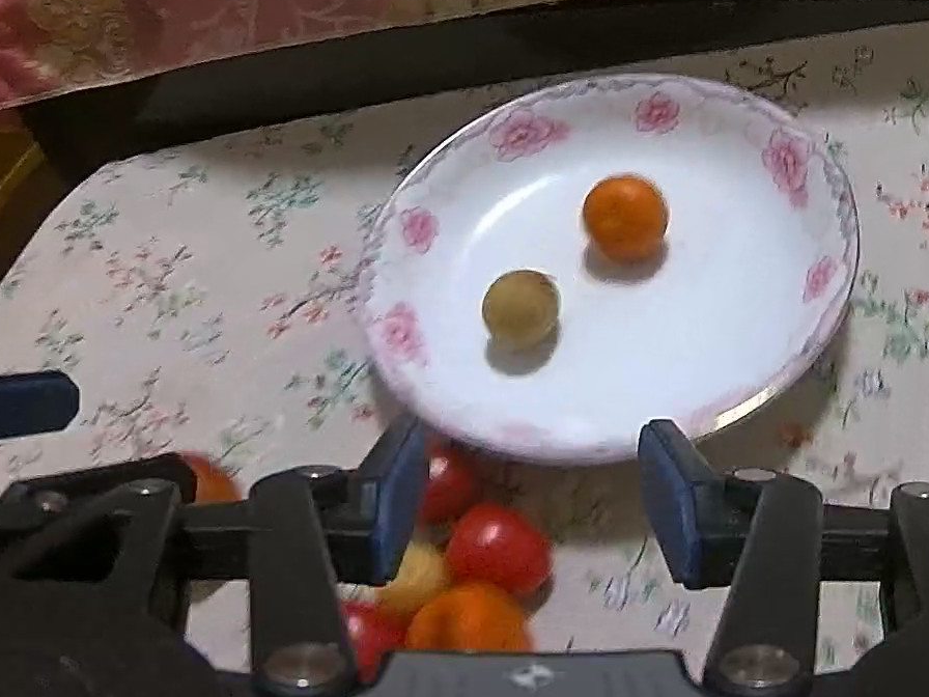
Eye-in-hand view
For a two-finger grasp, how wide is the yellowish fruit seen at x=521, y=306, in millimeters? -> It measures about 27 millimeters.
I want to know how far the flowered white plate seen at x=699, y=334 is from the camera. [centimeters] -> The depth is 26.7 centimeters.
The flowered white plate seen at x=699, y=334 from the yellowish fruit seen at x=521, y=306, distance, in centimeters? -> Roughly 6.4 centimeters in a straight line.
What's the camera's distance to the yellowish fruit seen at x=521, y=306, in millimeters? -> The yellowish fruit seen at x=521, y=306 sits about 269 millimeters away.
